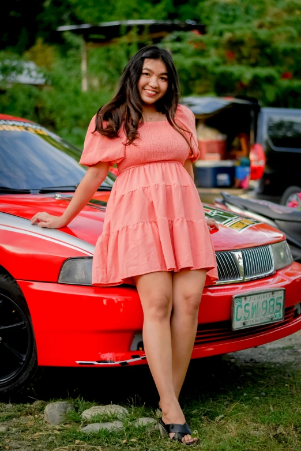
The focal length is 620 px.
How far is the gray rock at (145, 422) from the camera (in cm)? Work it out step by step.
Endpoints: (133, 423), (156, 421)
Real size ≈ 11.1 cm
Size in the image = √((156 − 133)² + (423 − 421)²) = 23 px
Depth = focal length × real size ÷ size in the image = 620 × 11.1 ÷ 23 = 299.2 cm
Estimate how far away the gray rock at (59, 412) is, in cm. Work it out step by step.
Endpoints: (44, 409), (74, 409)
Real size ≈ 15.0 cm
Size in the image = 74 − 44 = 30 px
Depth = focal length × real size ÷ size in the image = 620 × 15.0 ÷ 30 = 310.0 cm
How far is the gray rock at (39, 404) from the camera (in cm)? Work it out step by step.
Endpoints: (31, 404), (46, 404)
Real size ≈ 7.4 cm
Size in the image = 46 − 31 = 15 px
Depth = focal length × real size ÷ size in the image = 620 × 7.4 ÷ 15 = 305.9 cm
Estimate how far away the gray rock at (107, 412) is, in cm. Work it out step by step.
Endpoints: (81, 414), (127, 410)
Real size ≈ 23.1 cm
Size in the image = √((127 − 81)² + (414 − 410)²) = 46 px
Depth = focal length × real size ÷ size in the image = 620 × 23.1 ÷ 46 = 311.3 cm
